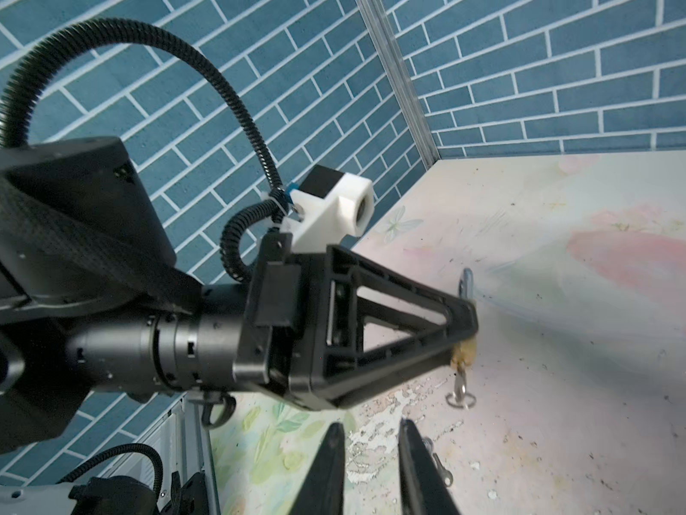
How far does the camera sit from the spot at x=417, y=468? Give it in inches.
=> 2.7
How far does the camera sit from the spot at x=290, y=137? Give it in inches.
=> 23.6
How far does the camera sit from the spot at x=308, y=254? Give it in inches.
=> 5.9
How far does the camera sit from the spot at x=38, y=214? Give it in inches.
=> 4.3
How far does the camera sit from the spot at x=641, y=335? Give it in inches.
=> 9.4
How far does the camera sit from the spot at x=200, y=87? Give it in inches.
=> 20.3
